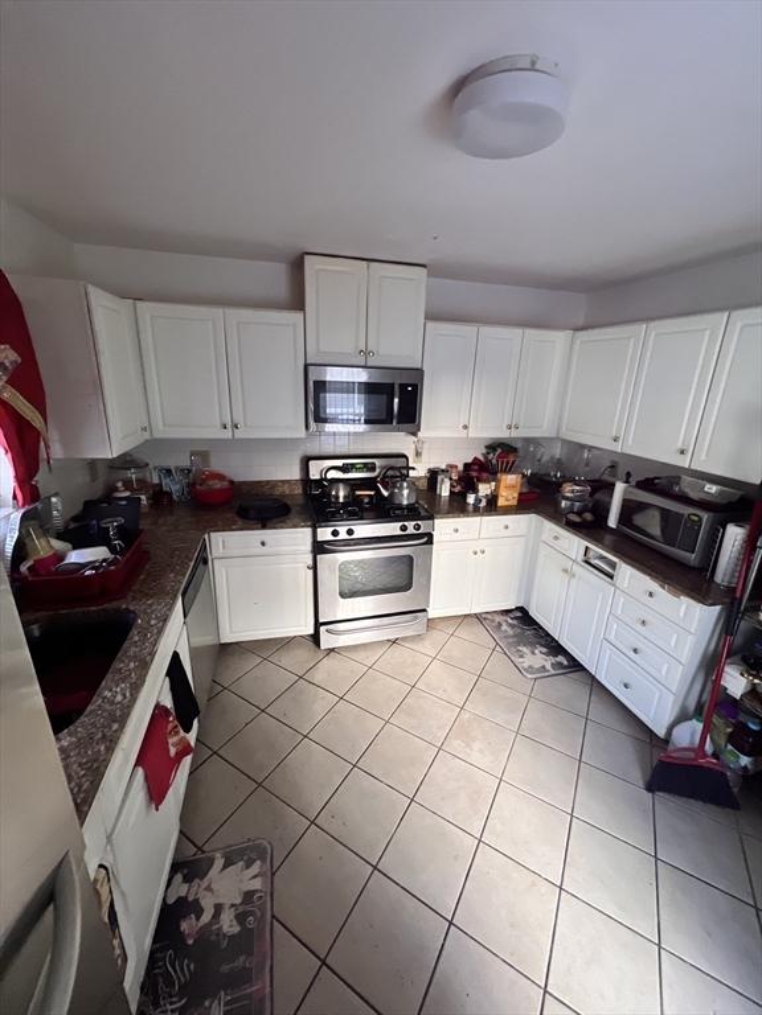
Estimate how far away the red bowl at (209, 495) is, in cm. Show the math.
Endpoints: (191, 497), (233, 496)
Real size ~ 27.0 cm
Size in the image = sqrt((233 - 191)**2 + (497 - 496)**2) = 42 px
Focal length ~ 410 px
Depth = focal length * real size / size in the image = 410 * 27.0 / 42 = 263.6 cm
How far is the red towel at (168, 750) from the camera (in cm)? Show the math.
Endpoints: (160, 703), (156, 809)
Real size ~ 32.5 cm
Size in the image = sqrt((160 - 156)**2 + (809 - 703)**2) = 106 px
Depth = focal length * real size / size in the image = 410 * 32.5 / 106 = 125.7 cm
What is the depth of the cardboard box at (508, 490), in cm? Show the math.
Endpoints: (508, 473), (508, 508)
Real size ~ 24.2 cm
Size in the image = 508 - 473 = 35 px
Depth = focal length * real size / size in the image = 410 * 24.2 / 35 = 283.5 cm
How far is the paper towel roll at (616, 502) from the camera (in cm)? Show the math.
Endpoints: (622, 480), (610, 528)
Real size ~ 29.4 cm
Size in the image = sqrt((622 - 610)**2 + (528 - 480)**2) = 49 px
Depth = focal length * real size / size in the image = 410 * 29.4 / 49 = 246.0 cm
